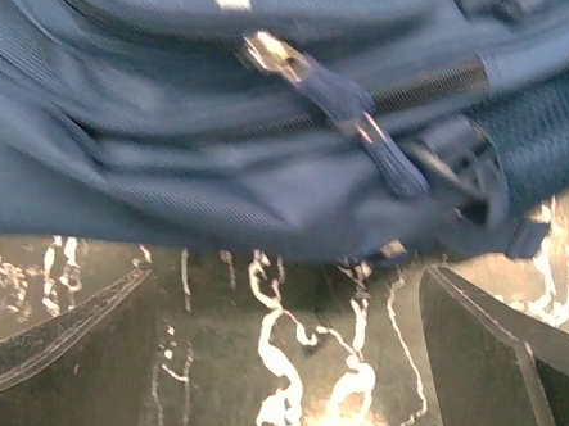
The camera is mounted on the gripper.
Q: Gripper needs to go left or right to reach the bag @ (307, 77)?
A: I'm going with right.
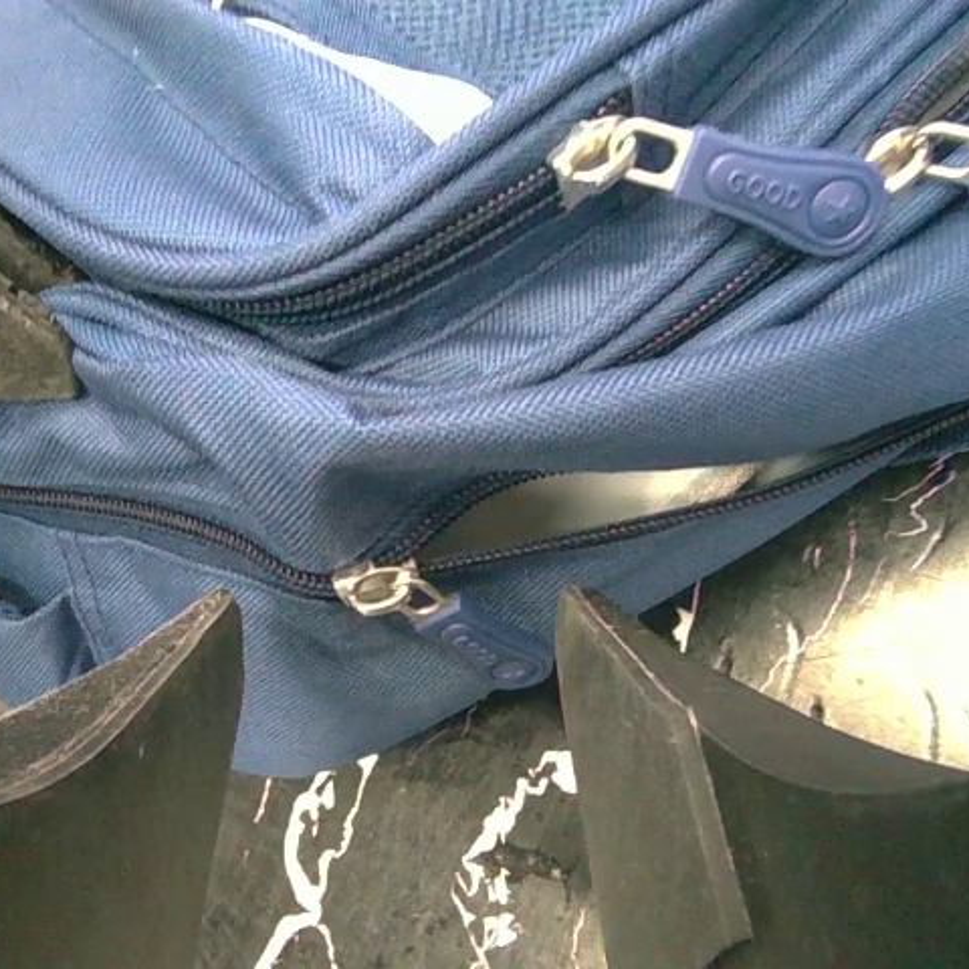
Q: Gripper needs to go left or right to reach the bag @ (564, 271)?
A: I'm going with right.
